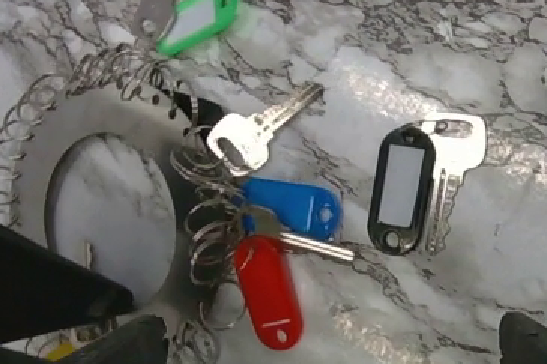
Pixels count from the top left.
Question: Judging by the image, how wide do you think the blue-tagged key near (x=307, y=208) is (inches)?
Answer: It measures about 0.7in.

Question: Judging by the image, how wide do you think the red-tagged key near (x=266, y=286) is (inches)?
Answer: It measures about 0.8in.

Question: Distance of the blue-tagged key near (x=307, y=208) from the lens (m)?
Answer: 0.236m.

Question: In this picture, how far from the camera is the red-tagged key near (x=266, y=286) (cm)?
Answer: Roughly 24.4cm from the viewpoint.

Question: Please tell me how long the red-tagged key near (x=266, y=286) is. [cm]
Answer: It measures roughly 4.8cm.

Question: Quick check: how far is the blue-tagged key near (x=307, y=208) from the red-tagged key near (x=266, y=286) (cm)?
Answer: It's about 3.7cm.

